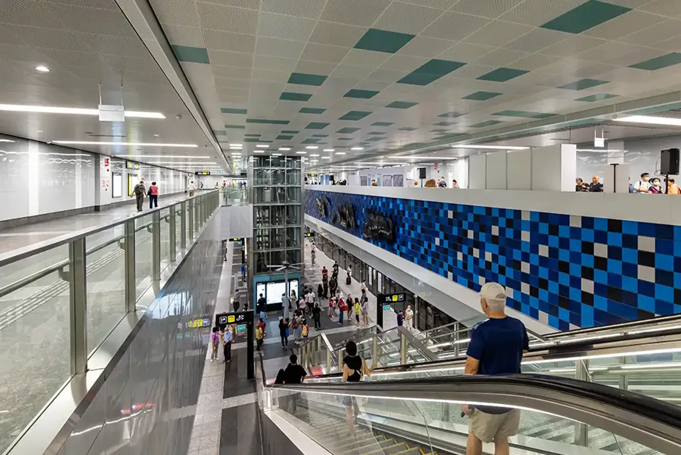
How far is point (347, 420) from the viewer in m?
4.21

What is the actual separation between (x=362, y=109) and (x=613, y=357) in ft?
24.9

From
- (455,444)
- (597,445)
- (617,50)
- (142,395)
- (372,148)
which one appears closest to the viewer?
(597,445)

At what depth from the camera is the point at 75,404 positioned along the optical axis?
219 centimetres

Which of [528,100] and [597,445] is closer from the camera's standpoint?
[597,445]

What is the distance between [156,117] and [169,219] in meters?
2.89

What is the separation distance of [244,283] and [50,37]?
68.0 feet

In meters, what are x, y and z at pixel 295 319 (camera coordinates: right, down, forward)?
(-1.90, 3.85, 15.49)

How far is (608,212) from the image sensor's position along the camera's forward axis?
701 cm

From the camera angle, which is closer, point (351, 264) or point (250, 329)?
point (250, 329)

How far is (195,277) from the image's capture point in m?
9.68

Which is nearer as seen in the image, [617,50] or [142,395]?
[142,395]

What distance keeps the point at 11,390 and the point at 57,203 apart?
1372cm

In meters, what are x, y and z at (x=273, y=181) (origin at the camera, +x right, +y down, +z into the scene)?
(-3.69, -2.53, 20.39)

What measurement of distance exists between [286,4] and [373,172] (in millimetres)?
18075

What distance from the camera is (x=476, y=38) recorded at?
188 inches

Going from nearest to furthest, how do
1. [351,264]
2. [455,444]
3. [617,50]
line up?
[455,444]
[617,50]
[351,264]

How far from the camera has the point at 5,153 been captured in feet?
33.2

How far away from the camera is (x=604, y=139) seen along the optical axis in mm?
14055

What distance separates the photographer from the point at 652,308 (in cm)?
630

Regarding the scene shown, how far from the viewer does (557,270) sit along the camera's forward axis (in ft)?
26.9

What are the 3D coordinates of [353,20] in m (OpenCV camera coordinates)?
(0.15, -2.41, 4.28)

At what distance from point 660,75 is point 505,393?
24.6ft
